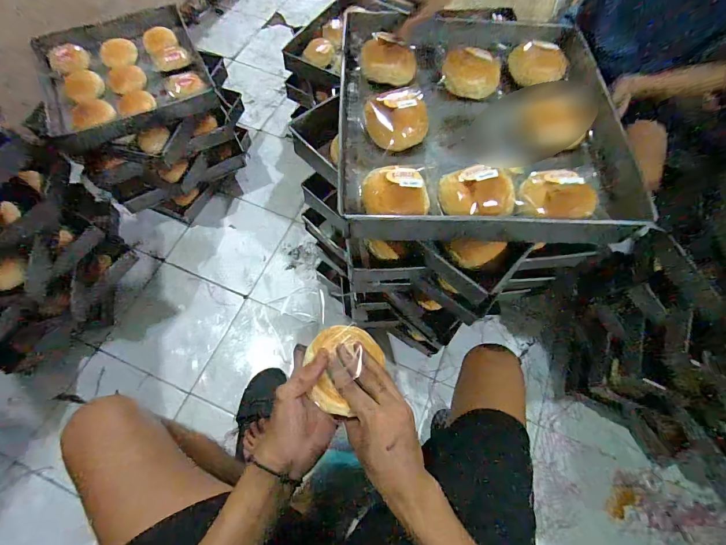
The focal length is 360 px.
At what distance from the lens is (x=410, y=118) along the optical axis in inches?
21.41

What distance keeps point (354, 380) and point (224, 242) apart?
3.249 ft

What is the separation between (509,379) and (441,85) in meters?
0.530

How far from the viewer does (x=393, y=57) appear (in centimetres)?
61.2

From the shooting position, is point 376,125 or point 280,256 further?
point 280,256

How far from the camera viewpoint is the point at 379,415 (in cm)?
35.6

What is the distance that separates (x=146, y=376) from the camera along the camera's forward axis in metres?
1.059

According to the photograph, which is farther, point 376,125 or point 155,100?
point 155,100

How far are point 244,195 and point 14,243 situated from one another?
2.121ft

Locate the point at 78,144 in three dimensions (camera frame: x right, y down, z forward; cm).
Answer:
(-84.0, -37.8, 104.9)

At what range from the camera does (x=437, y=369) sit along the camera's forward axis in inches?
41.98

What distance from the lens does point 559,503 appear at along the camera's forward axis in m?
0.950

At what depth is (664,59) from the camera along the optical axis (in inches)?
20.56

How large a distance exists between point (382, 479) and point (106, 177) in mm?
1249

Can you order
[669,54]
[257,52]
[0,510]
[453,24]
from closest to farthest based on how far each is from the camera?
[669,54], [453,24], [0,510], [257,52]

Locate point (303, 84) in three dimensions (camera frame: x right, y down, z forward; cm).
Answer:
(-20.9, -65.8, 124.2)

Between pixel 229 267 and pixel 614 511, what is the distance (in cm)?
130.9

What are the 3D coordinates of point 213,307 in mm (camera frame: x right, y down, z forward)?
(-475, 111, 1129)

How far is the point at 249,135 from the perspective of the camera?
4.551 feet

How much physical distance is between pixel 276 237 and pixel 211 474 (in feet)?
2.694

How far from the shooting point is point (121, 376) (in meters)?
1.049

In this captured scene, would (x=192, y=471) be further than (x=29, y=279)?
No

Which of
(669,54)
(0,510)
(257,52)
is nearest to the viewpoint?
(669,54)
